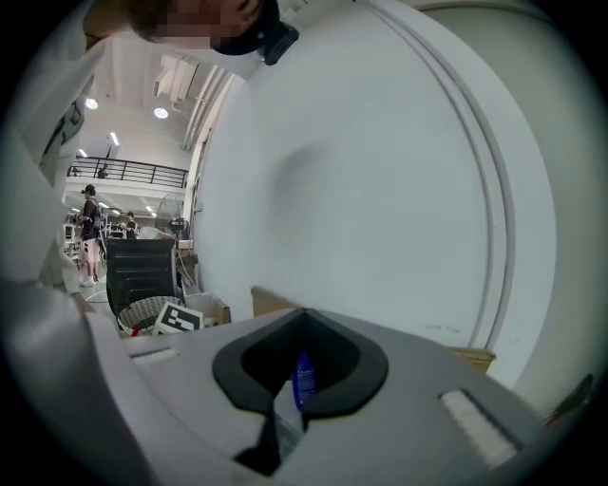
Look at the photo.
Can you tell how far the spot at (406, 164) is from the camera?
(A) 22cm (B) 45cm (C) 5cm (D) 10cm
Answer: (A)
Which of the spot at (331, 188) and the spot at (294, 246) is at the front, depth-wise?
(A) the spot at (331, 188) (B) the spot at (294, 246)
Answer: (A)
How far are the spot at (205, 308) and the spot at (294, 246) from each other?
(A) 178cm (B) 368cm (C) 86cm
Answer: (C)
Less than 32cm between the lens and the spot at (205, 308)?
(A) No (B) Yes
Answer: (A)
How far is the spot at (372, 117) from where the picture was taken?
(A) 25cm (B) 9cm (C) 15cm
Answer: (A)
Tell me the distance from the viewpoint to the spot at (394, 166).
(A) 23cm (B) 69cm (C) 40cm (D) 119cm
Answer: (A)
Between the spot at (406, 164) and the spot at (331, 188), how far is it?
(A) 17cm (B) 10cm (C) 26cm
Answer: (A)
